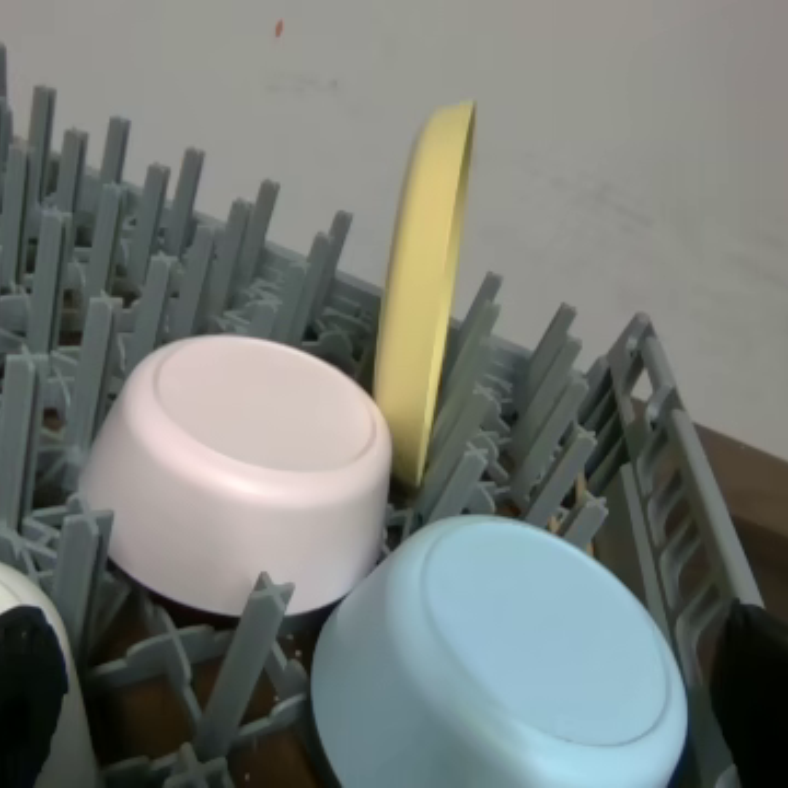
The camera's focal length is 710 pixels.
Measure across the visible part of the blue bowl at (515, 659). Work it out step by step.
Real size ~ 11.1 cm
Edges: (316, 652), (670, 652)
Size in pixels = 670 - 316 = 354 px
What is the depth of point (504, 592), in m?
0.218
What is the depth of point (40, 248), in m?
0.331
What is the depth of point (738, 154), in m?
0.524
